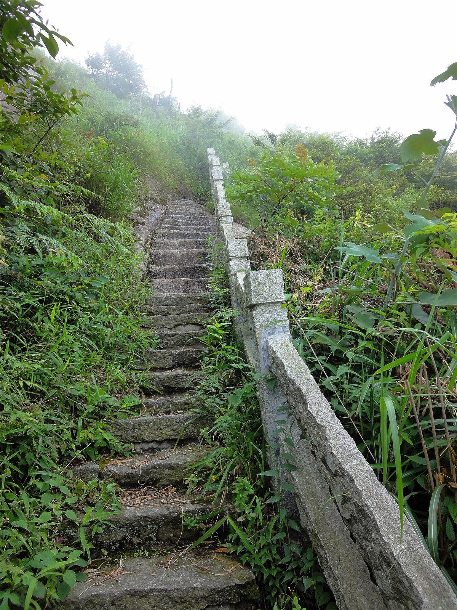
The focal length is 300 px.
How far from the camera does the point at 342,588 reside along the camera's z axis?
3.56 ft

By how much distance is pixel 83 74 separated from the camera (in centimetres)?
1351

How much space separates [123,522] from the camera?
5.65 ft

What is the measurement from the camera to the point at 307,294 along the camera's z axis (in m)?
2.42

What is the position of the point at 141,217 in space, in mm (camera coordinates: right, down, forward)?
(-1520, -1533, 5215)

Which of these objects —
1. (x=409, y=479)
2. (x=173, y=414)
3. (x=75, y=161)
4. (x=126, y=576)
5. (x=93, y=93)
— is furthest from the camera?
(x=93, y=93)

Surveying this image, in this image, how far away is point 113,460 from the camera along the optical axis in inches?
82.3

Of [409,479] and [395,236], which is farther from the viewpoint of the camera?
[395,236]

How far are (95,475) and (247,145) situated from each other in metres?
11.1

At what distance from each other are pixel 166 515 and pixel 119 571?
329 millimetres

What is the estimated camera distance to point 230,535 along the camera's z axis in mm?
1605

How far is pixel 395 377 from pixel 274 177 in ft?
7.87

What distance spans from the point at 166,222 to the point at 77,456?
14.7 feet

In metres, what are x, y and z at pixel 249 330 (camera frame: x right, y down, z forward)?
(0.17, 0.20, 2.34)

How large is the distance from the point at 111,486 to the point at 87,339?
1159mm

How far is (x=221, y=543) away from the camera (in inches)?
65.8

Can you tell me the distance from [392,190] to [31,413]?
5.63m

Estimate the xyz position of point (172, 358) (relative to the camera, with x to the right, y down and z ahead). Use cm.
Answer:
(-55, 53, 295)

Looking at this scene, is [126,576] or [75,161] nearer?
[126,576]

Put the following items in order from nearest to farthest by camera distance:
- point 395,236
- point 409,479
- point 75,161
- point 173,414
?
point 409,479 < point 395,236 < point 173,414 < point 75,161

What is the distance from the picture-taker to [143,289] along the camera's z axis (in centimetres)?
357

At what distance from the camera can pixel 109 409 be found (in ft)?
7.25

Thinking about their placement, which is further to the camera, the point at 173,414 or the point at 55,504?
the point at 173,414
